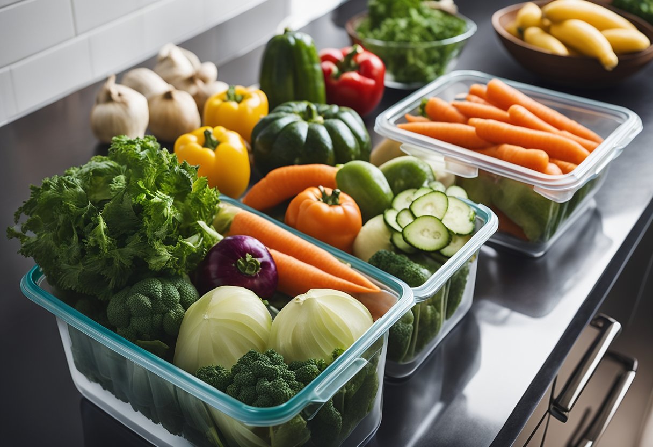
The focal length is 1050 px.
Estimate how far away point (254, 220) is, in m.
1.07
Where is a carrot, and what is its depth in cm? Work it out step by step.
Pixel: (291, 246)
Endpoints: (218, 212), (377, 288)
Size in the image = √((377 − 218)² + (288 − 212)²) = 176 px
Actual size ≈ 17.6 cm
Depth = focal length × actual size ÷ size in the image = 1050 × 17.6 ÷ 176 = 105.0 cm
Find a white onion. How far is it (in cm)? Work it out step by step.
Pixel: (319, 324)
Endpoints: (270, 341), (367, 310)
Size in the image = √((367 − 270)² + (341 − 310)²) = 102 px
Actual size ≈ 8.7 cm
Depth = focal length × actual size ÷ size in the image = 1050 × 8.7 ÷ 102 = 89.6 cm
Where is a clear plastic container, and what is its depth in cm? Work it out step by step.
Pixel: (511, 182)
Endpoints: (374, 127), (601, 182)
Size in the image = √((601 − 374)² + (182 − 127)²) = 234 px
Actual size ≈ 26.9 cm
Depth = focal length × actual size ÷ size in the image = 1050 × 26.9 ÷ 234 = 120.7 cm
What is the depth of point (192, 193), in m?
0.99
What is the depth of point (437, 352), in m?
1.07
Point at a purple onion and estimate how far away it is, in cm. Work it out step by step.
Pixel: (238, 266)
Endpoints: (198, 266), (276, 268)
Size in the image = √((276 − 198)² + (268 − 266)²) = 78 px
Actual size ≈ 7.4 cm
Depth = focal length × actual size ÷ size in the image = 1050 × 7.4 ÷ 78 = 99.6 cm
